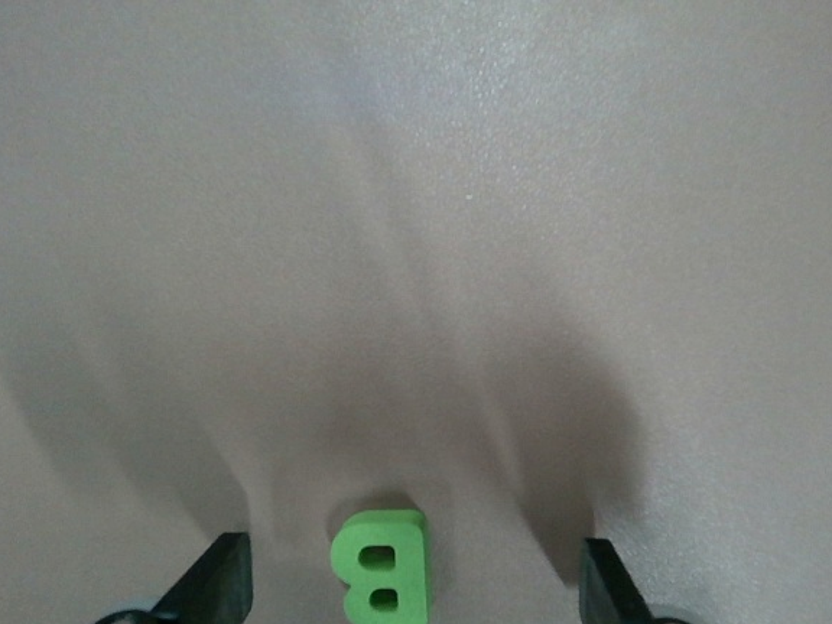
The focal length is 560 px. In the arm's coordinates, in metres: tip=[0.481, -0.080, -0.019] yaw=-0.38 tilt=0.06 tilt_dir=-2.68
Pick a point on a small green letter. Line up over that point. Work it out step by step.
Small green letter: pixel (379, 555)
Where the gripper would land: (417, 564)
Offset right in the picture ≈ -0.009 m
Offset up in the picture ≈ 0.009 m
Picture right, in the arm's axes = (cos(yaw), sin(yaw)) = (cos(-0.38), sin(-0.38)) = (0.929, -0.371)
Picture up, in the arm's axes = (-sin(yaw), cos(yaw)) = (0.371, 0.929)
Move = offset right × picture right + offset up × picture up = -0.009 × (0.929, -0.371) + 0.009 × (0.371, 0.929) = (-0.005, 0.012) m
New position = tip + move = (0.481, -0.080) + (-0.005, 0.012) = (0.476, -0.068) m
Length of the move = √((-0.005)² + 0.012²) = 0.013 m
Lined up before moving (within 0.02 m)? 0.013 < 0.02, so yes
